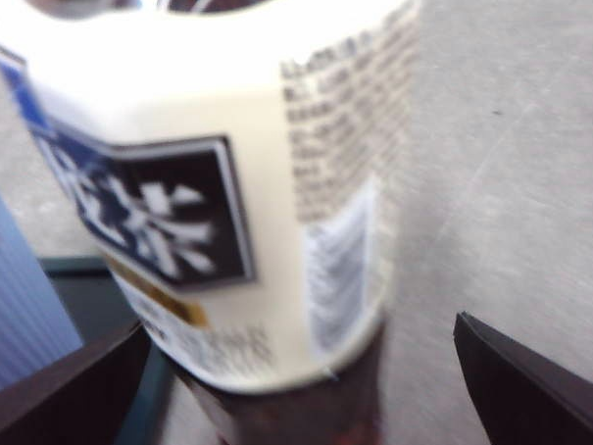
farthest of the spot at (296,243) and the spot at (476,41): the spot at (476,41)
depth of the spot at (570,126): 308 mm
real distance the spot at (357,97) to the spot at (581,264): 214 mm
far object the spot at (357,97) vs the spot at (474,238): the spot at (474,238)
